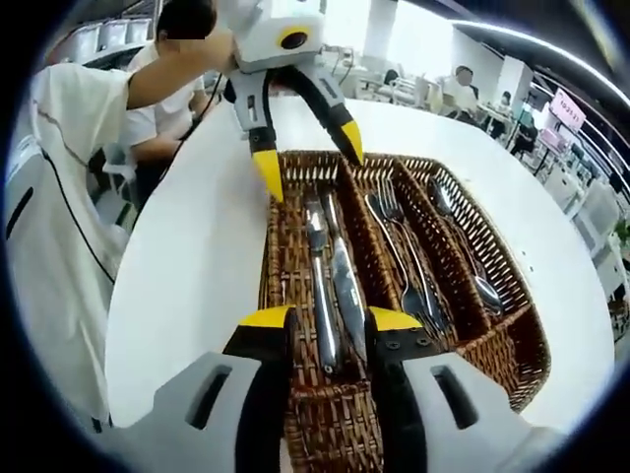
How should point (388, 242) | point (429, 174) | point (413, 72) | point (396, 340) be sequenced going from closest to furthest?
1. point (396, 340)
2. point (388, 242)
3. point (429, 174)
4. point (413, 72)

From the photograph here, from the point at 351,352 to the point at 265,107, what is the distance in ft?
0.725

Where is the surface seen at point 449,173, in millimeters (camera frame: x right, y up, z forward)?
(188, 70, 271)

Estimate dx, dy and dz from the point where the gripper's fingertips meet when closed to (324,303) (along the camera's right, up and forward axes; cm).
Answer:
(-1.2, -1.7, 4.5)

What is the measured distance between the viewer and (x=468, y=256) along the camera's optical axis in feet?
0.712

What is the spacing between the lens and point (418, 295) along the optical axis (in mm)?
179

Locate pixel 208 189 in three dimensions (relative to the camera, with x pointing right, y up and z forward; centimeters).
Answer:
(-16.9, 4.4, 26.6)

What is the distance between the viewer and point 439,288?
0.614ft

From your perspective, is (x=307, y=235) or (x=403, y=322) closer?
(x=403, y=322)

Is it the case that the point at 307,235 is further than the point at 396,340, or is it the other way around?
the point at 307,235

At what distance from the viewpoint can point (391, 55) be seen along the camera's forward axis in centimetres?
272.6

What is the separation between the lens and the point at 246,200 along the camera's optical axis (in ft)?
0.846

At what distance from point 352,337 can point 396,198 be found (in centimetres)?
19.4

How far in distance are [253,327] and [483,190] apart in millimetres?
474

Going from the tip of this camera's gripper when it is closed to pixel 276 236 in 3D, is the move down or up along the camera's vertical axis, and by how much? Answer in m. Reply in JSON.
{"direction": "up", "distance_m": 0.042}

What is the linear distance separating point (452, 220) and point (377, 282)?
0.179 metres

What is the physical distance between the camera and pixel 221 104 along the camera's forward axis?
562mm

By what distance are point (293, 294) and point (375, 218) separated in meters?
0.136

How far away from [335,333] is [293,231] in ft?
0.381

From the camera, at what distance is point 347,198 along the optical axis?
9.34 inches

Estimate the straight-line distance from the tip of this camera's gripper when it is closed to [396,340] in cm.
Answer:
5.8

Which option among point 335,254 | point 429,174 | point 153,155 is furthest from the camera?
point 153,155

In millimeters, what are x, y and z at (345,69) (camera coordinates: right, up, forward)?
(199, 1501, 1679)

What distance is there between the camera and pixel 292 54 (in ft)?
0.459

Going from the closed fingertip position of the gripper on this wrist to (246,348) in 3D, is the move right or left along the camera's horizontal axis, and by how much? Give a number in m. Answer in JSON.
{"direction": "left", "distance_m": 0.044}

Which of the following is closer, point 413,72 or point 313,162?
point 313,162

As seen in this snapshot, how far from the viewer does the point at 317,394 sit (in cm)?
8.8
